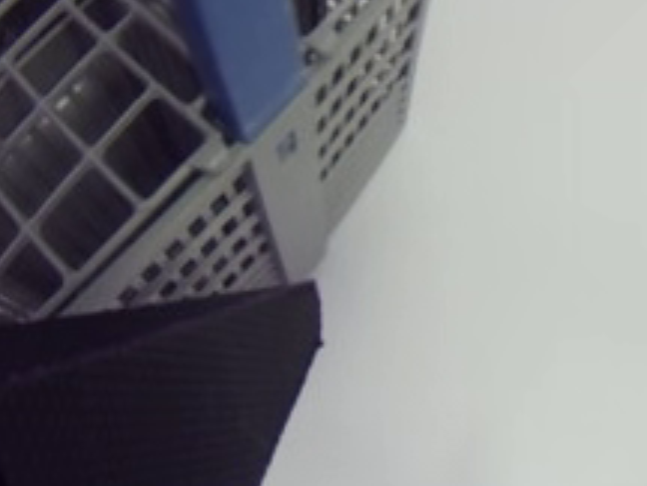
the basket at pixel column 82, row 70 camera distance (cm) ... 13.3
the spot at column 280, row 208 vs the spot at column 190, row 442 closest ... spot at column 190, row 442
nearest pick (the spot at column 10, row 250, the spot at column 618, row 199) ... spot at column 10, row 250
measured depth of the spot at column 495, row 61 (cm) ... 27.1
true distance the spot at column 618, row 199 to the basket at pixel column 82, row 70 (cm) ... 20.3
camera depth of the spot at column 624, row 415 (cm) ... 22.1
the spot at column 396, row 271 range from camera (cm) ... 24.3
